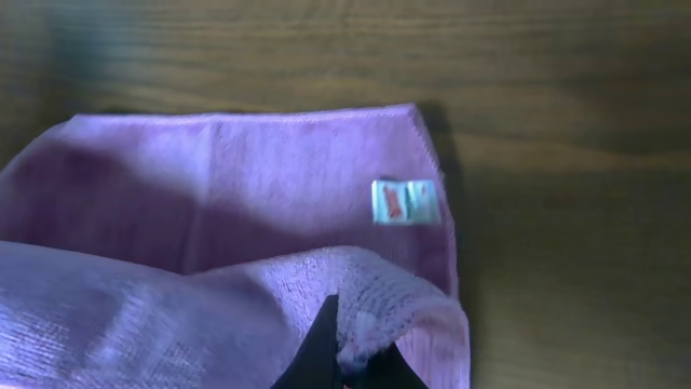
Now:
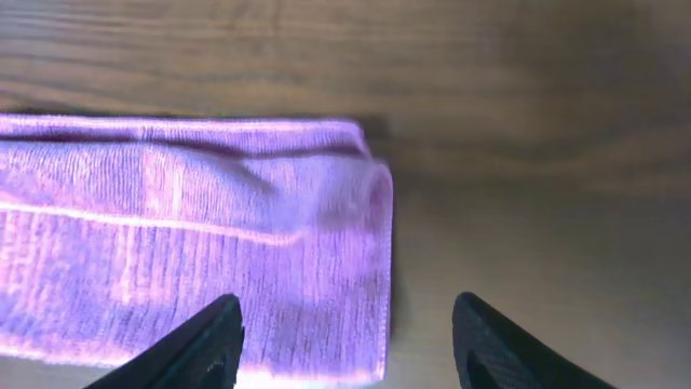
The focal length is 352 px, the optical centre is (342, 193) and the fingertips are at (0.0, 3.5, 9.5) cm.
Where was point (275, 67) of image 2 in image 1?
[343, 62]
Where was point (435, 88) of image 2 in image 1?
[505, 79]
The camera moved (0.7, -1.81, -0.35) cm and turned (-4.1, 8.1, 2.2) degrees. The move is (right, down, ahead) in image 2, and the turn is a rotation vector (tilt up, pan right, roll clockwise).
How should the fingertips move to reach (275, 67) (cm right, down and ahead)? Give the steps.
Match in image 1: (343, 62)
Lens distortion: small
Corrected for the turn = (343, 62) rotated by (4.1, -8.1, -2.2) degrees = (286, 32)
Parallax in y = 32 - 67 = -35 px
Pixels from centre = 32 - 193 = -161 px
Depth = (focal length × move down - pixels from centre × move ahead) / parallax = (352 × (-1.81) - (-161) × (-0.35)) / (-35) = (-637.12 - 56.35) / (-35) = -693.47 / (-35) = 19.8 cm
Right of the camera = (x - centre x) × depth / focal length = (275 - 342) × 19.8 / 352 = -3.8 cm
Down from the camera = (y - centre y) × depth / focal length = (67 - 193) × 19.8 / 352 = -7.1 cm
From the fingertips = (right, down, depth) - fingertips = (-3.8, -7.1, 19.8) - (0.0, 3.5, 9.5) = (-3.8, -10.6, 10.3) cm
Would closing now pinch that exact spot? no
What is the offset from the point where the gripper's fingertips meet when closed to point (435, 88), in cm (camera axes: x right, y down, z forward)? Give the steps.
Match in image 1: (505, 79)
Lens distortion: small
Corrected for the turn = (505, 79) rotated by (4.1, -8.1, -2.2) degrees = (447, 52)
Parallax in y = 52 - 88 = -36 px
Pixels from centre = 52 - 193 = -141 px
Depth = (focal length × move down - pixels from centre × move ahead) / parallax = (352 × (-1.81) - (-141) × (-0.35)) / (-36) = (-637.12 - 49.35) / (-36) = -686.47 / (-36) = 19.1 cm
Right of the camera = (x - centre x) × depth / focal length = (435 - 342) × 19.1 / 352 = 5.0 cm
Down from the camera = (y - centre y) × depth / focal length = (88 - 193) × 19.1 / 352 = -5.7 cm
From the fingertips = (right, down, depth) - fingertips = (5.0, -5.7, 19.1) - (0.0, 3.5, 9.5) = (5.0, -9.2, 9.6) cm
Would closing now pinch that exact spot? no
